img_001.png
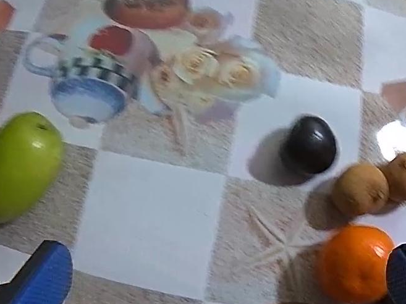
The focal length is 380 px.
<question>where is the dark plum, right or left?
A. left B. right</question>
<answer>B. right</answer>
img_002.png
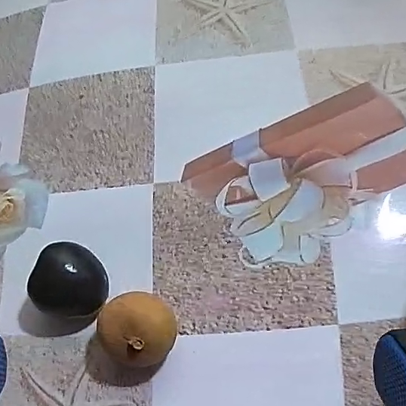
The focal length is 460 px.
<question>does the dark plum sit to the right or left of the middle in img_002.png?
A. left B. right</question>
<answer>A. left</answer>
